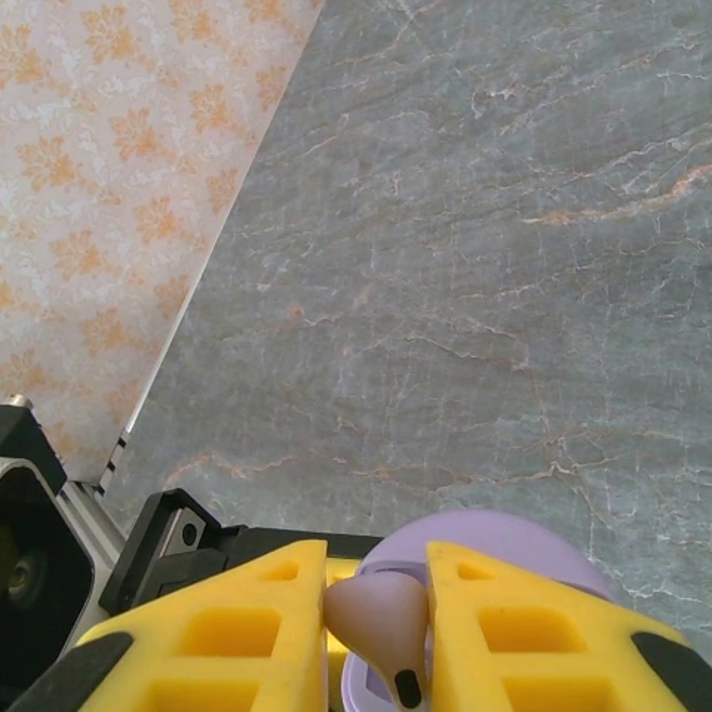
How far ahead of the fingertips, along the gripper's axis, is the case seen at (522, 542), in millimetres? In the pointing direction, the distance still to close between the jaws and the case seen at (522, 542) is 9 mm.
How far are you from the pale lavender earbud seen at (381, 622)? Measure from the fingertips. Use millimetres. Distance from the claw tips to the pale lavender earbud seen at (381, 622) is estimated at 16 mm.
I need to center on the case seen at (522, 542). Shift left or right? Aligning the TCP with the case seen at (522, 542) requires a shift to the right.
